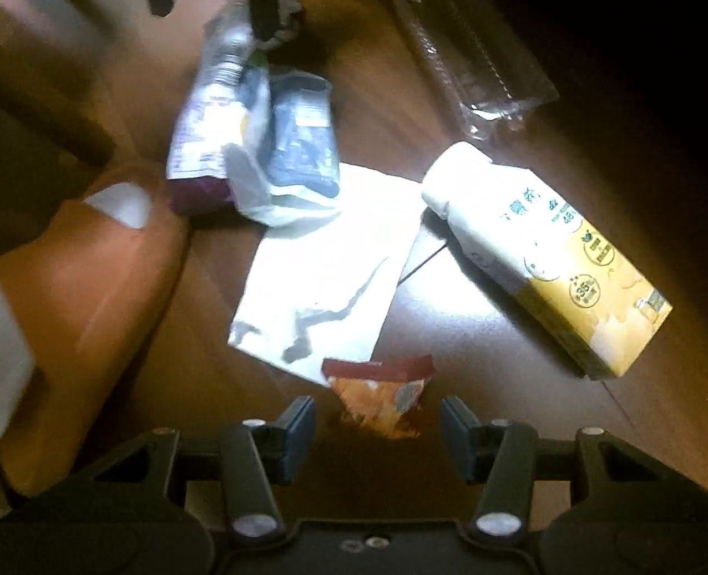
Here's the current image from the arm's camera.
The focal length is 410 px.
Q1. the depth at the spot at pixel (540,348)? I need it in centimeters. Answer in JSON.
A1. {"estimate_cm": 23.0}

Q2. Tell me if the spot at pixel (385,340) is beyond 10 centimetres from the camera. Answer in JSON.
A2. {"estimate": true}

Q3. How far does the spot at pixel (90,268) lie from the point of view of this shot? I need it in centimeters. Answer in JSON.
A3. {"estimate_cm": 23.3}

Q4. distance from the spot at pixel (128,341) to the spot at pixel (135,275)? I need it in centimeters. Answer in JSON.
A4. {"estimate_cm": 4.3}

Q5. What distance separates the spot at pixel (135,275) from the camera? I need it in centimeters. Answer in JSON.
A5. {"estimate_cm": 24.7}

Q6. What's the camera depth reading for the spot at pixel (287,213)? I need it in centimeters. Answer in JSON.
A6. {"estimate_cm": 24.4}

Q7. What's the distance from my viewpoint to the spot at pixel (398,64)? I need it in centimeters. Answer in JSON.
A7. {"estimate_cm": 27.5}

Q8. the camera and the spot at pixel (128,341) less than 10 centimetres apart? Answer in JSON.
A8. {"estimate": false}

